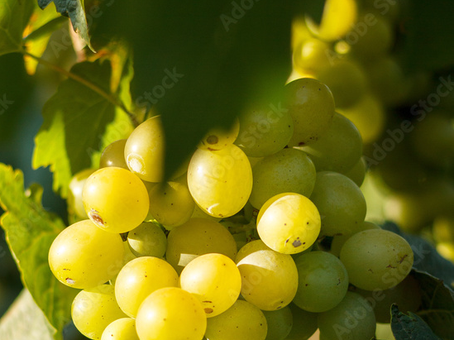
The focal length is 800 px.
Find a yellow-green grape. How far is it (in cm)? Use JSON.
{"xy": [85, 256], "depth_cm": 19.5}
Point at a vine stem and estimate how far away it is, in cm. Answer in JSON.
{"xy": [86, 84], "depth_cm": 24.4}
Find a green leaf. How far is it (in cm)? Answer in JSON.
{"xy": [32, 242], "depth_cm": 24.1}
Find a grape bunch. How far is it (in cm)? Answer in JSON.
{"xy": [217, 286], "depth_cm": 18.2}
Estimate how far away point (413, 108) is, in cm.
29.7
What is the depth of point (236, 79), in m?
0.155
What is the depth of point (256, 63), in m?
0.156
